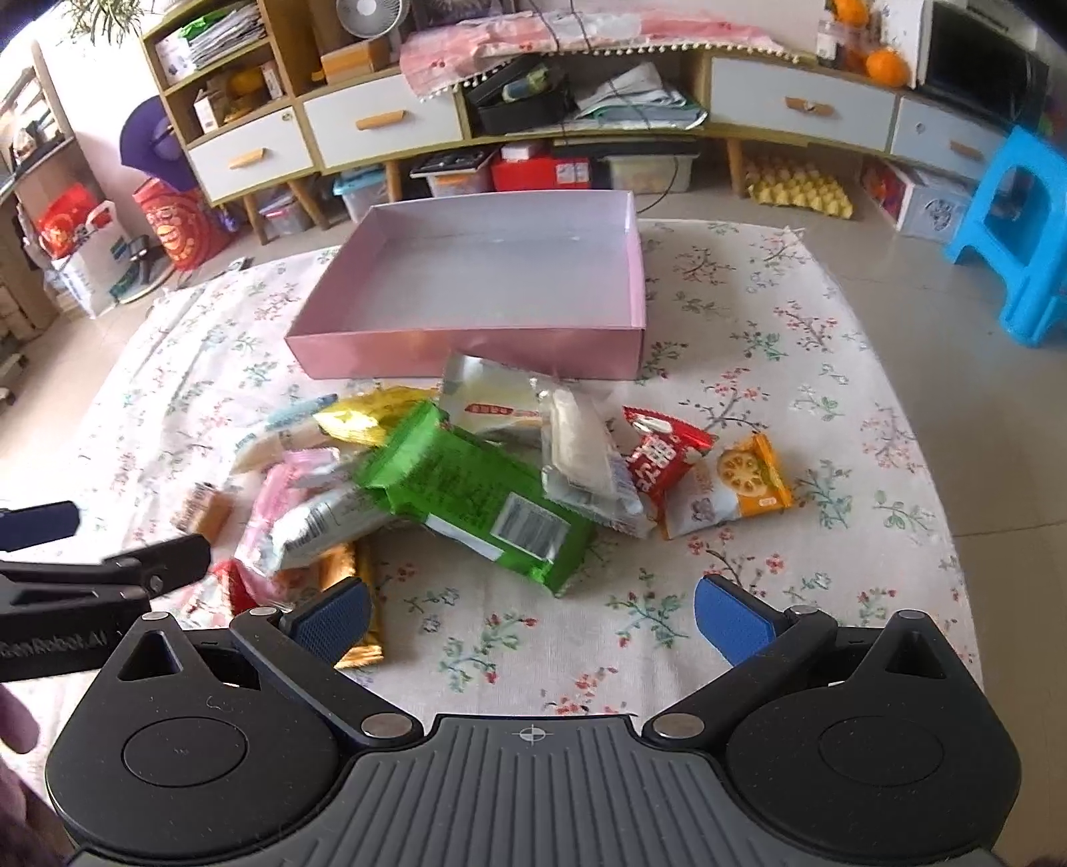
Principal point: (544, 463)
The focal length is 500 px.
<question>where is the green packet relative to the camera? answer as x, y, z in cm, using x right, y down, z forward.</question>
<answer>[-4.4, 0.6, 21.6]</answer>
